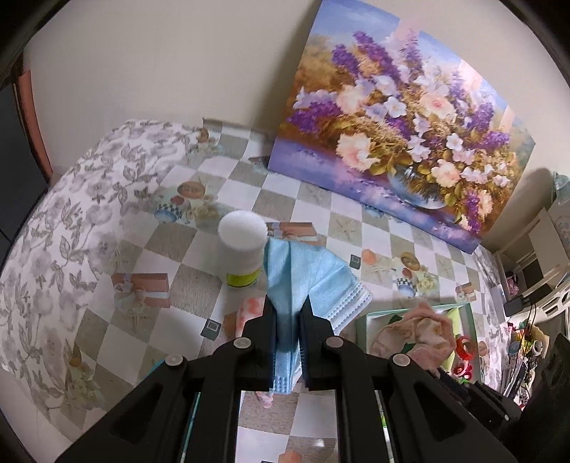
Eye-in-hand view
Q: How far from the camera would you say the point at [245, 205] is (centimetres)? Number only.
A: 35.7
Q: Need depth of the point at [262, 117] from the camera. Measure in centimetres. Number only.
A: 43.7
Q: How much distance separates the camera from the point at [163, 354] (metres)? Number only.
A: 0.212
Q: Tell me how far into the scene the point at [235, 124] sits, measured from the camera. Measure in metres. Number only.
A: 0.400
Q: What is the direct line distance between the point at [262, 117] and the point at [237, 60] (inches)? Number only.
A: 6.0
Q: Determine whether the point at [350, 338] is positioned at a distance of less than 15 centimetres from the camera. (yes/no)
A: no
